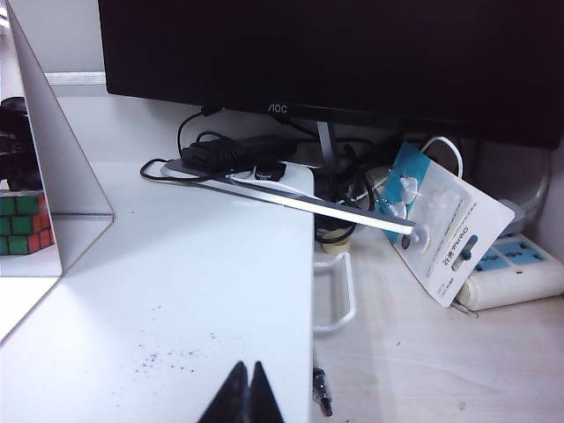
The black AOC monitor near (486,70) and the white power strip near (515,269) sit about 18.1 cm from each other.
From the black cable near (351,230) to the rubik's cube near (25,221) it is 30.3 cm.
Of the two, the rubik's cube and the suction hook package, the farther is the suction hook package.
